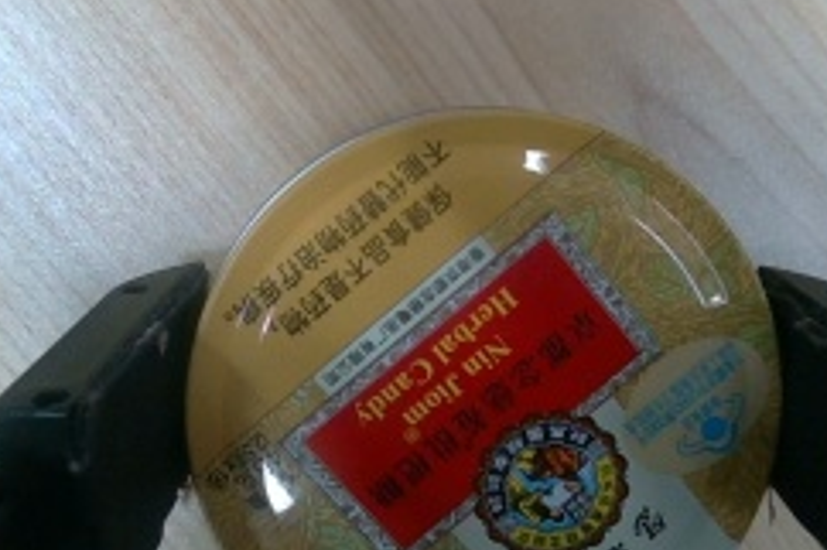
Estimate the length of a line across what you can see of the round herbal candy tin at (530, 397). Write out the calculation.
Real size ≈ 6.6 cm
Opposite edges: (189, 397), (777, 397)
Apparent size = 777 − 189 = 588 px
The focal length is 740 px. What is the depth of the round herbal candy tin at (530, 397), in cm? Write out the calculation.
Distance from the camera = focal length × real size ÷ apparent size = 740 × 6.6 ÷ 588 = 8.3 cm
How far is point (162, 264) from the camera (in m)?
0.10
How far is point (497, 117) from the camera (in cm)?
7.8
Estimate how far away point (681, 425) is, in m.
0.08
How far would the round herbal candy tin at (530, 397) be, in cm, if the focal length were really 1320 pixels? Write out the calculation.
Distance from the camera = focal length × real size ÷ apparent size = 1320 × 6.6 ÷ 588 = 14.8 cm
